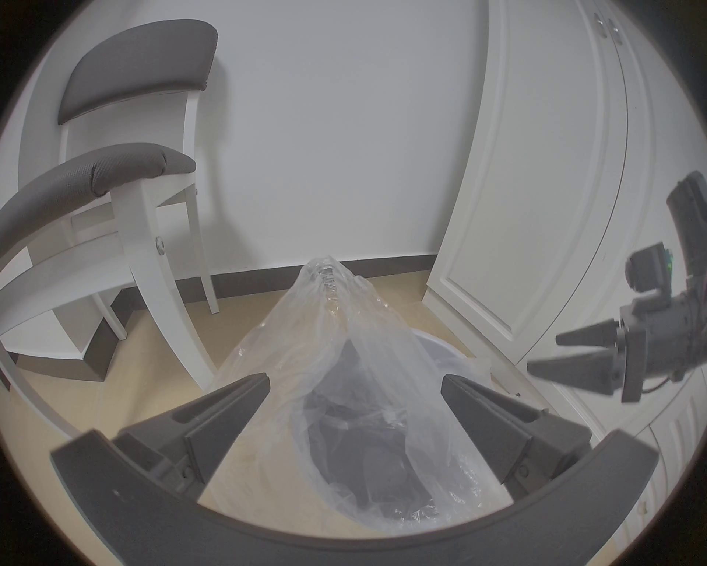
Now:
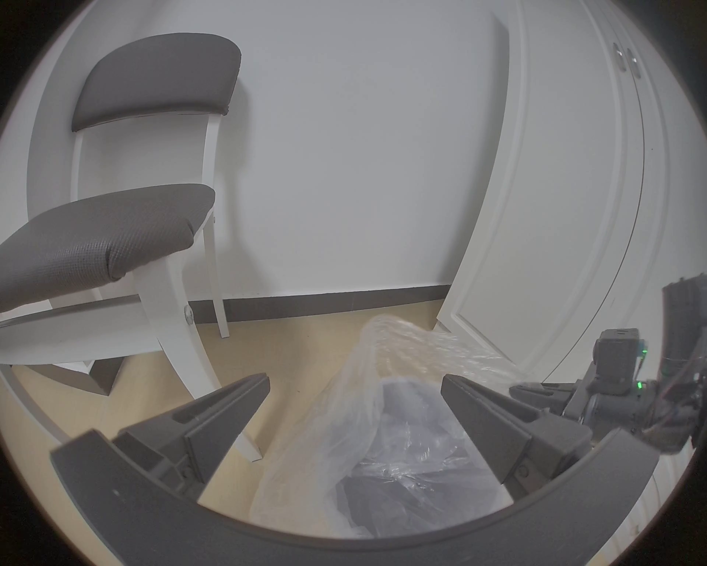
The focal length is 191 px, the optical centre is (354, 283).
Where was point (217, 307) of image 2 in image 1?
[205, 283]
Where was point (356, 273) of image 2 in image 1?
[342, 243]
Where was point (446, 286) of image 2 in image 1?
[434, 255]
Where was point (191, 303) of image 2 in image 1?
[180, 282]
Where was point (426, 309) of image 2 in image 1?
[417, 278]
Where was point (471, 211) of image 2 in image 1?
[457, 179]
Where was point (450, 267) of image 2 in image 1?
[436, 238]
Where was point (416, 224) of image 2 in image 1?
[401, 191]
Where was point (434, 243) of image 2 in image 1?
[421, 211]
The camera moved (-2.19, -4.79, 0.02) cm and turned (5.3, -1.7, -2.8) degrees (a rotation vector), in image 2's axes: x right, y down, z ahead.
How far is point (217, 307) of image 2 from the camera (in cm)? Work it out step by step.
Match in image 1: (205, 283)
Lens distortion: too large to triangulate
Depth ≈ 45.7 cm
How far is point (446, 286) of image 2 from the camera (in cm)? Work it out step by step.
Match in image 1: (434, 255)
Lens distortion: small
Corrected for the turn = (434, 255) rotated by (-5.3, 1.7, 2.8) degrees = (441, 277)
Disparity in y = 277 − 286 = -9 px, too small to triangulate
Depth ≈ 94.3 cm
